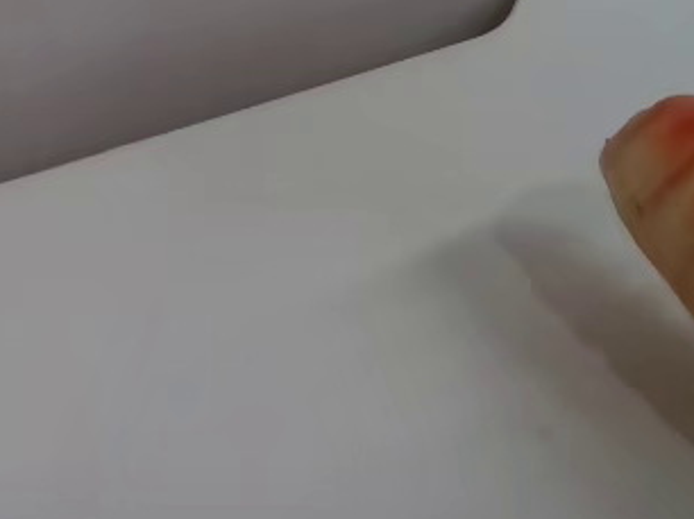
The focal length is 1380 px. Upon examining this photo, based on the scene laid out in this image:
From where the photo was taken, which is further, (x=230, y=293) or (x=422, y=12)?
(x=422, y=12)

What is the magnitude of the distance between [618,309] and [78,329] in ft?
0.52

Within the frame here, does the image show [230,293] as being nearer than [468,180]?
Yes

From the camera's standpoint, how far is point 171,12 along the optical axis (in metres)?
0.40

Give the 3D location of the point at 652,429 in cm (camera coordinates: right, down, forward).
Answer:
(8.2, 4.6, 37.3)

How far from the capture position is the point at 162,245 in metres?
0.37

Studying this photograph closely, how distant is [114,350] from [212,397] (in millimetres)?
27

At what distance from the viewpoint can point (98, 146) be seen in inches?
16.71

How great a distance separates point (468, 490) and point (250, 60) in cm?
17.0

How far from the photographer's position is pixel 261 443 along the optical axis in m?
0.34

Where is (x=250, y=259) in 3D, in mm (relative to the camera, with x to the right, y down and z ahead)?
(-26, 0, 377)

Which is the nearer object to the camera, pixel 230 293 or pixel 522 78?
pixel 230 293

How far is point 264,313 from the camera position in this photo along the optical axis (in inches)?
14.34

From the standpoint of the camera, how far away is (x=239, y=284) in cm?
37.0

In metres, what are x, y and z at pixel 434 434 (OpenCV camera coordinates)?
(0.022, 0.045, 0.352)

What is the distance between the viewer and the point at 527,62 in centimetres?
47.6

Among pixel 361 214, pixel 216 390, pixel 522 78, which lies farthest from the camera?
pixel 522 78

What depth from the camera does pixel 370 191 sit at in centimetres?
40.9

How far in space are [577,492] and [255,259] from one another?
10.5cm

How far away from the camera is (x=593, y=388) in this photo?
0.38 m

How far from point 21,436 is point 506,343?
0.447 ft

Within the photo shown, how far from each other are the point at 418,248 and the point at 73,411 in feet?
0.39

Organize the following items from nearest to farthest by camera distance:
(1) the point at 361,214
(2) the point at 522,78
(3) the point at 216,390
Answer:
(3) the point at 216,390
(1) the point at 361,214
(2) the point at 522,78
